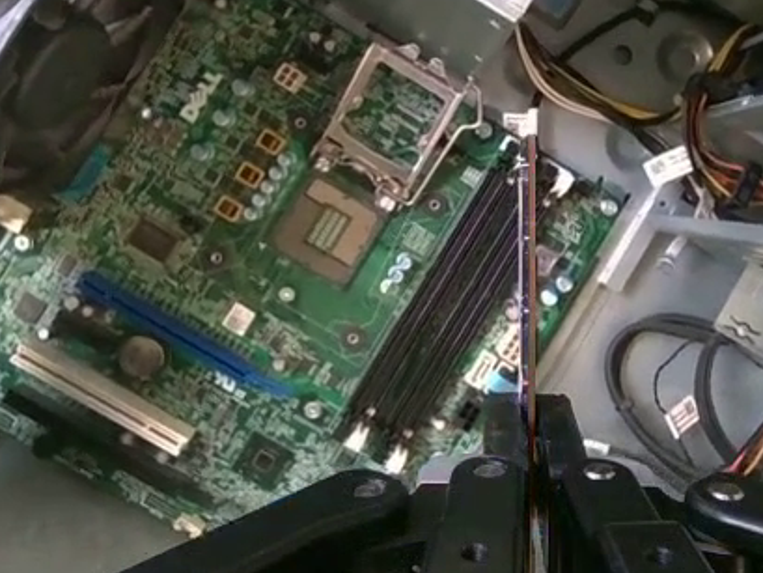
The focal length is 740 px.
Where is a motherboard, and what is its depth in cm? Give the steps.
Pixel: (258, 303)
Edges: (138, 504), (417, 59)
Span in pixels = √((417 − 138)² + (504 − 59)²) = 525 px
Physical span ≈ 24.6 cm
Depth = focal length × physical span / span in pixels = 740 × 24.6 / 525 = 34.7 cm
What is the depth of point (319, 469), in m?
0.35
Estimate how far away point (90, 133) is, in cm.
29.1
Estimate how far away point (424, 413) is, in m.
0.35
